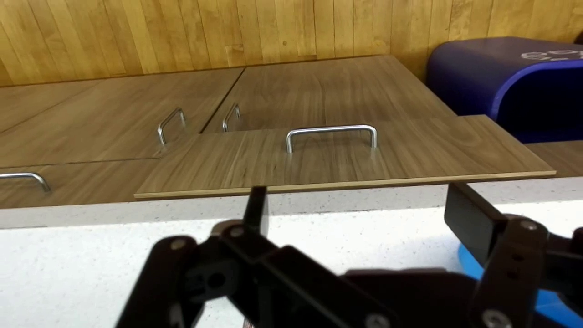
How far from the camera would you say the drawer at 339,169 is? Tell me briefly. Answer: Maybe 364 millimeters.
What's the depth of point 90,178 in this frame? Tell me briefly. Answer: 467 millimeters.
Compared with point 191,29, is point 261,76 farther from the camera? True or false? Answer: false
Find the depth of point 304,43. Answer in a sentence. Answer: It's about 1046 millimeters away.
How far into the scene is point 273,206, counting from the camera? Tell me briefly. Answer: Depth: 317 millimeters.
